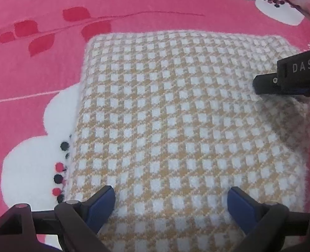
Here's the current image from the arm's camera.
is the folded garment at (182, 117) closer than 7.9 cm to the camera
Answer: nope
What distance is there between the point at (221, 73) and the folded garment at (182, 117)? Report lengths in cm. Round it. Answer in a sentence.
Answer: The direct distance between the point at (221, 73) and the folded garment at (182, 117) works out to 6 cm.
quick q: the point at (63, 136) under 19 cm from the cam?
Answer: nope
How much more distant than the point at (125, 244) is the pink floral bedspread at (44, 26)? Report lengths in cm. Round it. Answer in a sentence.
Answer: Seen from the camera, the pink floral bedspread at (44, 26) lies further off than the point at (125, 244) by about 20 cm.
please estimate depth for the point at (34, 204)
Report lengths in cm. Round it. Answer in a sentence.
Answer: The point at (34, 204) sits 21 cm from the camera.
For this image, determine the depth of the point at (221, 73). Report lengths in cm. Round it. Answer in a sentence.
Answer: The estimated depth of the point at (221, 73) from the camera is 22 cm.
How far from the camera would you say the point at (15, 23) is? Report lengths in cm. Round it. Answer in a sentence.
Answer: The point at (15, 23) sits 35 cm from the camera.
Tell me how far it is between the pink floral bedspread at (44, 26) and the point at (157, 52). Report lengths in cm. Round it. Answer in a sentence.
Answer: The segment joining the pink floral bedspread at (44, 26) and the point at (157, 52) has a length of 23 cm.
